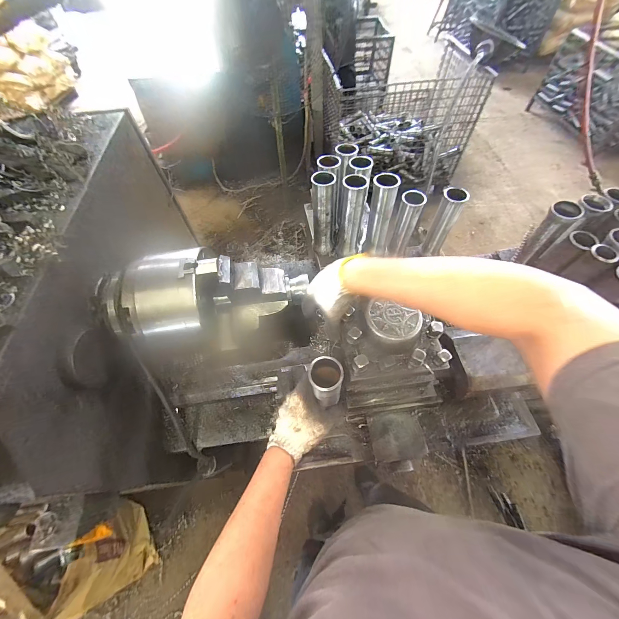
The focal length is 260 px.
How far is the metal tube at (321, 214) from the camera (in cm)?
60.8
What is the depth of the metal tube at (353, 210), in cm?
59.9
